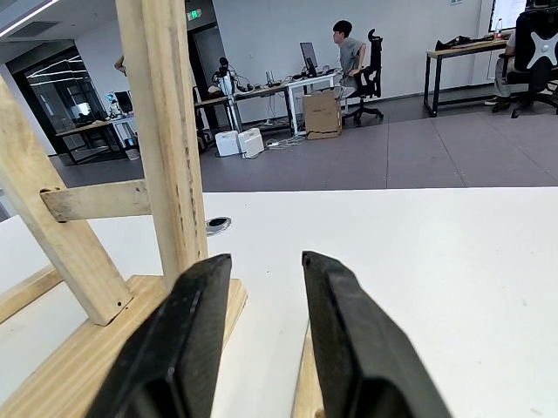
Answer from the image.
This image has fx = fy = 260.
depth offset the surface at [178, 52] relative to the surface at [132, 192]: -50 mm
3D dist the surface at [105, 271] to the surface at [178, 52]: 201 mm
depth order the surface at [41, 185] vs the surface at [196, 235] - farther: The surface at [41, 185]
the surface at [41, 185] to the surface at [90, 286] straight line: 91 mm
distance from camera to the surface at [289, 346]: 209 mm
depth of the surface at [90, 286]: 233 mm
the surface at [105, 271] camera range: 245 mm
